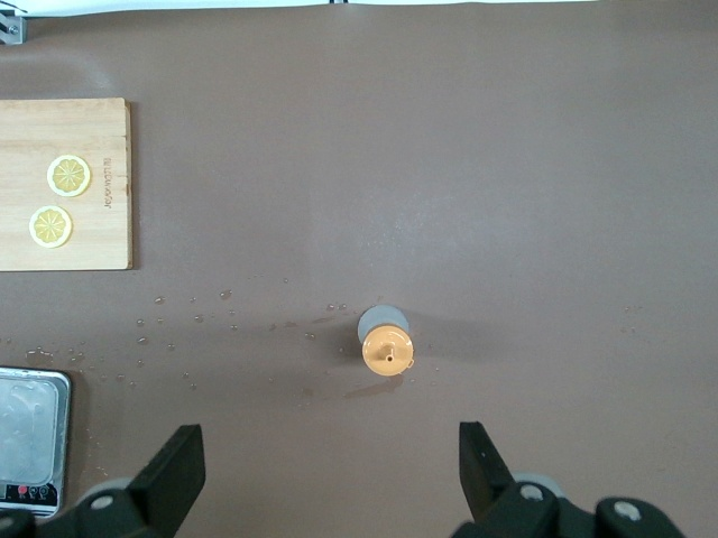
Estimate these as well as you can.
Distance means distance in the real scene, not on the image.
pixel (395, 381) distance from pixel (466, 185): 11.6in
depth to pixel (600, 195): 23.9in
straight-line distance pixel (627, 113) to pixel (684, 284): 10.0in
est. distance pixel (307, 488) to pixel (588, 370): 17.0in
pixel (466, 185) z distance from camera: 24.0in
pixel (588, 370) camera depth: 23.9in
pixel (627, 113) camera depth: 23.8in
